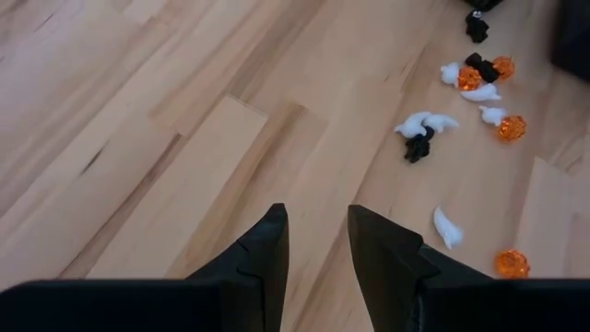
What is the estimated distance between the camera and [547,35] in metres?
0.34

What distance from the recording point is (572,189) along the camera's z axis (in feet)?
0.90

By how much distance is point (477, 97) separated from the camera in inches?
11.19

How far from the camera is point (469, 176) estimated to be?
262 millimetres

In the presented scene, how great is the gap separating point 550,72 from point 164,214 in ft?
1.33

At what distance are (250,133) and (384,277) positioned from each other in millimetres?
187

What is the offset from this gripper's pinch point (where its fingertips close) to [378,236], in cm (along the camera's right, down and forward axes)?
(1.1, -0.1, -3.1)

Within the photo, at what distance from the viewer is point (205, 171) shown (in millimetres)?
228

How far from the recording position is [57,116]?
8.80 inches

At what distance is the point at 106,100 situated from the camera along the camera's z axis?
0.23m

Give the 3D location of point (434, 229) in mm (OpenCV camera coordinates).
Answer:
(112, 49, 241)

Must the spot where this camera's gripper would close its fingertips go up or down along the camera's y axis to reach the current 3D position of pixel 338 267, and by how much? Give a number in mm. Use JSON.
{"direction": "down", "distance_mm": 54}

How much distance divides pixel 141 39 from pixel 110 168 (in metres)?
0.12

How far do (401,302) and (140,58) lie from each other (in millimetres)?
269

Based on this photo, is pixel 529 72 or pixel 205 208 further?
pixel 529 72

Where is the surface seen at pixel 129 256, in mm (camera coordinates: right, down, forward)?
(-114, 60, 202)

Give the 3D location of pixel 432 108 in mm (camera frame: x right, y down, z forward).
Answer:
(127, -57, 279)

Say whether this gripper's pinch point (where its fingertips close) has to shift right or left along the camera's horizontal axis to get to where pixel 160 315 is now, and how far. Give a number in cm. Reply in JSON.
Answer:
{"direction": "left", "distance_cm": 2.6}

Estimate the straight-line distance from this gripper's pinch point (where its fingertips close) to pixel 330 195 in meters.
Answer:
0.13

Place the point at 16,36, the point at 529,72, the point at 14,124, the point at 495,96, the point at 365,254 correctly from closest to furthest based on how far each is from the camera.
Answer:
the point at 365,254, the point at 14,124, the point at 16,36, the point at 495,96, the point at 529,72

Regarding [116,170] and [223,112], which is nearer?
[116,170]

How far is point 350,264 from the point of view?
223 mm

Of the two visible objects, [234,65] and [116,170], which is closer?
[116,170]

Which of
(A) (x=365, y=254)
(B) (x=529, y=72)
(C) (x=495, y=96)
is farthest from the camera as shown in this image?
(B) (x=529, y=72)

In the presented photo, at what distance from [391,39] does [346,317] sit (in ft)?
0.85

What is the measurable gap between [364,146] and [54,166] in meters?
0.24

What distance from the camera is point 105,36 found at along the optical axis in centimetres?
25.0
